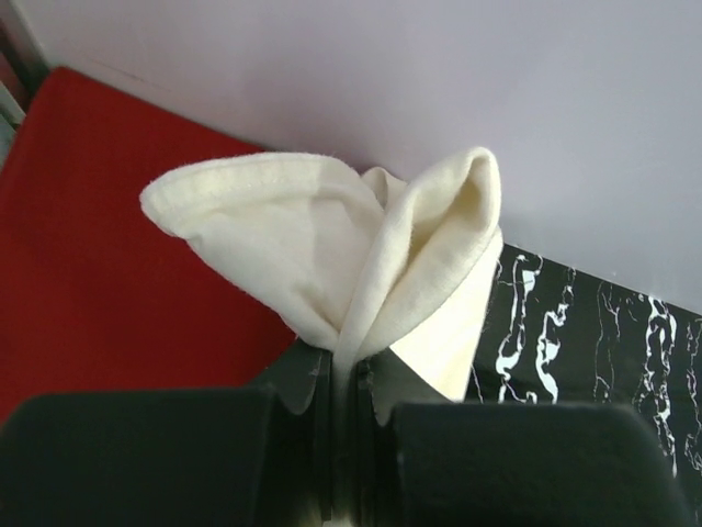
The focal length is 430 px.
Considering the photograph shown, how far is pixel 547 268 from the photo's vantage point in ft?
1.228

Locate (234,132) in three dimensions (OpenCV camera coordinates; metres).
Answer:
(-0.079, -0.090, 0.284)

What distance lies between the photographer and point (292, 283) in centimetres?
10.6

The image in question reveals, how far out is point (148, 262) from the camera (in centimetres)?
25.0

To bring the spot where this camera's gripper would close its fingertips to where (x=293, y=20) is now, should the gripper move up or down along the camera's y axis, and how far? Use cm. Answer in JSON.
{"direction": "up", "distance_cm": 12.5}

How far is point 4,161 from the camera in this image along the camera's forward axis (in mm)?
235

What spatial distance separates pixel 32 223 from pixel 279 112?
0.150m

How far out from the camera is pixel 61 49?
0.233 meters

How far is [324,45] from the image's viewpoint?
193 mm

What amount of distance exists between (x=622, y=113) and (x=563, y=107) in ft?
0.086

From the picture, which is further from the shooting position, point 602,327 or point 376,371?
point 602,327

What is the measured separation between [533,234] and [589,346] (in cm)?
12.0

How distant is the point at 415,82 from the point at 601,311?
11.70 inches

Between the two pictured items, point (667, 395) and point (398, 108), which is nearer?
point (398, 108)

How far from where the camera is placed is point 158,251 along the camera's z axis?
0.253m

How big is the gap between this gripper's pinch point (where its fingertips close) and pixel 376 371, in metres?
0.059

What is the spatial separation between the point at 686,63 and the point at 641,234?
0.560ft

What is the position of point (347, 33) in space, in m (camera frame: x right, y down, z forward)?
(-0.002, -0.101, 0.183)

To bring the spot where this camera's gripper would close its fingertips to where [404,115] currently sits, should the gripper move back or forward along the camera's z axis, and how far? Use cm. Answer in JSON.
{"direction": "forward", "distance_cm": 8.2}

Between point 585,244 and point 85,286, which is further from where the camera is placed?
point 585,244

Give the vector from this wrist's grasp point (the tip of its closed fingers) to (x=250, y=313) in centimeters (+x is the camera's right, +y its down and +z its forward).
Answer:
(-6.2, 0.9, 11.7)

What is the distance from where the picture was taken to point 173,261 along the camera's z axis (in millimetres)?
255

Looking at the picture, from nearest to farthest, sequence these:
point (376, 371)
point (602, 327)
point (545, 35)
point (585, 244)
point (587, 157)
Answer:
1. point (376, 371)
2. point (545, 35)
3. point (587, 157)
4. point (585, 244)
5. point (602, 327)

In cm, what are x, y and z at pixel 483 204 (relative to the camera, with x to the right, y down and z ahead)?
(3.3, -1.6, 10.7)

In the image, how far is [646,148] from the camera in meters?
0.214

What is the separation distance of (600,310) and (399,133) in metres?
0.269

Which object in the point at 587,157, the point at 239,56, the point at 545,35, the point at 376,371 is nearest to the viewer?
the point at 376,371
